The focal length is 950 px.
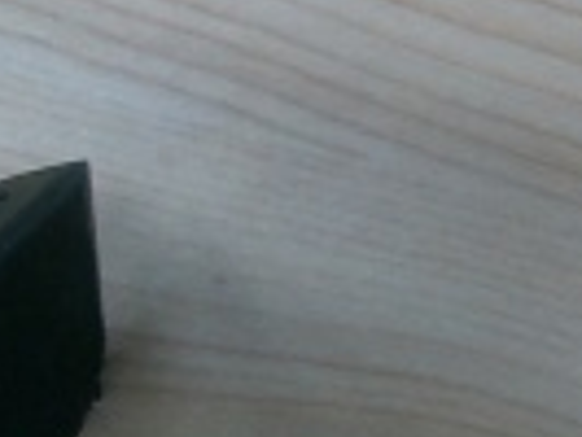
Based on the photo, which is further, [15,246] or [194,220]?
[194,220]

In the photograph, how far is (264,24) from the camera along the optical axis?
0.13 metres

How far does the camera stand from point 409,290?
0.11m

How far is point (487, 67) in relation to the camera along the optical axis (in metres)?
0.12

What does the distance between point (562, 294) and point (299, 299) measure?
3.0 cm

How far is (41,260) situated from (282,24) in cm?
5.5

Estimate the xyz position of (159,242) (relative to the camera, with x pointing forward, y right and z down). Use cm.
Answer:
(11.5, -1.5, 0.3)

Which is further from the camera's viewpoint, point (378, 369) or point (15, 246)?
point (378, 369)

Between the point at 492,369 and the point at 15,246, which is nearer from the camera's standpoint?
the point at 15,246

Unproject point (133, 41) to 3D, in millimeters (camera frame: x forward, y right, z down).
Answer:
(126, -20, -23)

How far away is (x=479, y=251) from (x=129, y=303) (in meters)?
0.04

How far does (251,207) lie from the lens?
116mm

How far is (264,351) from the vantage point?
109 millimetres

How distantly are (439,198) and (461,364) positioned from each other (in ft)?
0.07

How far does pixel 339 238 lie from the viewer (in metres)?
0.11

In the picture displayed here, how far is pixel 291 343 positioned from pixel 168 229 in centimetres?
2.1

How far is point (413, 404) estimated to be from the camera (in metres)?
0.10

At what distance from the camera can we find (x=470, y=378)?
0.346ft

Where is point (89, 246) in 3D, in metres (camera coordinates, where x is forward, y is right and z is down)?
(0.092, -0.019, 0.003)

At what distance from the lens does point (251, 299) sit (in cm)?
11.2
